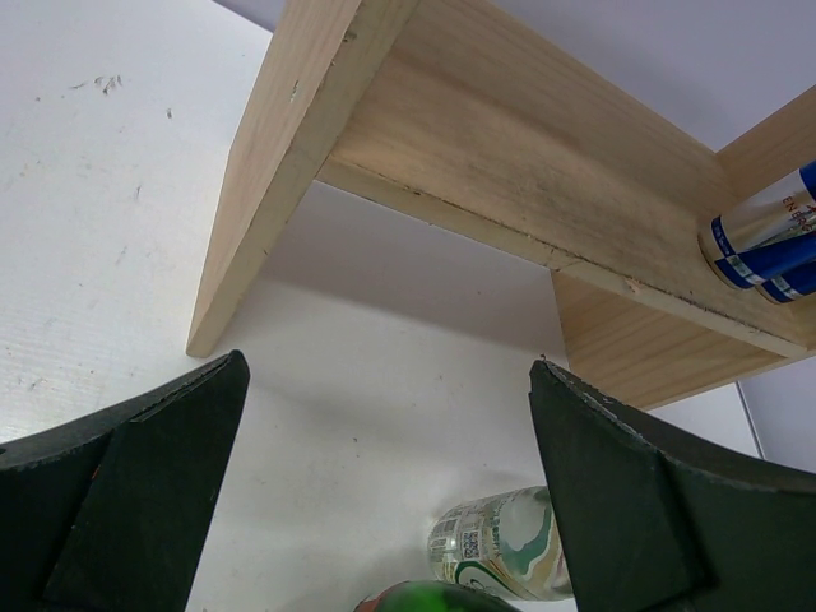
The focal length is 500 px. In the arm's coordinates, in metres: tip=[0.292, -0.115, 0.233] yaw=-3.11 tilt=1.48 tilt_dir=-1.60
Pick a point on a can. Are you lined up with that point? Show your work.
Can: at (763, 239)
Where the gripper would land if it went straight down: (206, 500)
Gap right in the image: about 0.239 m
Gap up in the image: about 0.137 m
Image right, in the arm's axes = (cos(yaw), sin(yaw)) = (cos(-3.11), sin(-3.11)) = (-1.000, -0.032)
Image up, in the arm's axes = (-sin(yaw), cos(yaw)) = (0.032, -1.000)
Move = gap right * image right + gap up * image up = 0.239 * (-1.000, -0.032) + 0.137 * (0.032, -1.000) = (-0.235, -0.145) m
Goal = tip + move = (0.292, -0.115) + (-0.235, -0.145) = (0.057, -0.260) m
Length of the move = sqrt((-0.235)^2 + (-0.145)^2) = 0.276 m
Lined up (within 0.02 m)? 0.276 >= 0.02, so no
